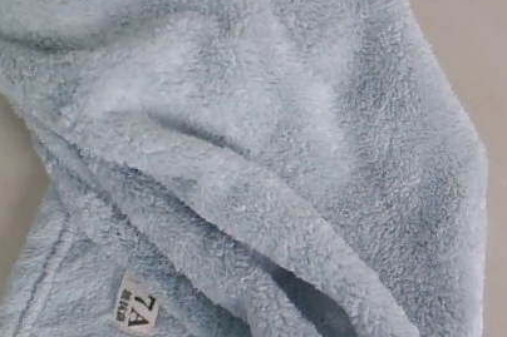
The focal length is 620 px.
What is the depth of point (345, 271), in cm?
25.6
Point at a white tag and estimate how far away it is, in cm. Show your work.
Location: (136, 310)
Edge pixels: (130, 333), (142, 285)
Apparent span = √((142 − 130)² + (333 − 285)²) = 49 px
Actual span ≈ 2.1 cm
Depth = focal length × actual span / apparent span = 620 × 2.1 / 49 = 26.6 cm
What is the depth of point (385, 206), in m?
0.273
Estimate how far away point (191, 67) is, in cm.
29.3
